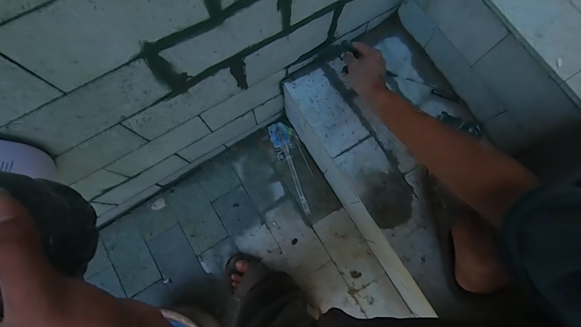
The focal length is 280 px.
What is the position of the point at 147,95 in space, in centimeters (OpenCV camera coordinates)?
(-21.0, -9.9, 41.0)

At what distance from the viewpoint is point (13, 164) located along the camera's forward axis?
0.340 m

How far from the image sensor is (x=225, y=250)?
0.752m

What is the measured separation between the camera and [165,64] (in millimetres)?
377

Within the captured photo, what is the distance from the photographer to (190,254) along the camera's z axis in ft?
2.469

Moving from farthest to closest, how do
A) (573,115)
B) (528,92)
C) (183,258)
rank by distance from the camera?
(183,258), (528,92), (573,115)

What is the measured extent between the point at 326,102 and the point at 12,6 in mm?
475

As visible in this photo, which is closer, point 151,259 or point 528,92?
point 528,92

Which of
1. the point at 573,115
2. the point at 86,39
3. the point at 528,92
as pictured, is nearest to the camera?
the point at 86,39

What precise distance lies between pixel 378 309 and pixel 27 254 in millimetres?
738

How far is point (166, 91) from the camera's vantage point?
425 mm

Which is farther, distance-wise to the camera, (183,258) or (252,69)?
(183,258)

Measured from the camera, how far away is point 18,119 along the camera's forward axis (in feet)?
1.058

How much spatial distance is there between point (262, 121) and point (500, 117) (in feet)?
1.694

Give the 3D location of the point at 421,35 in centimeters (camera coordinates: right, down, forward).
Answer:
(27.7, -27.1, 59.1)

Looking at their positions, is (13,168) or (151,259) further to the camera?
(151,259)

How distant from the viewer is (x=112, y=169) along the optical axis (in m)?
0.541

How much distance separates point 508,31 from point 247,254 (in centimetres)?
69.7

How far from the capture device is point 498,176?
0.344m

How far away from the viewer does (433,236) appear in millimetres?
534

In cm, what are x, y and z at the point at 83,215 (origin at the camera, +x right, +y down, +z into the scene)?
(-14.7, 3.7, 20.0)

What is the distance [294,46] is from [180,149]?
333mm

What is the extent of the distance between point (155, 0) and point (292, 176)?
54.9 centimetres
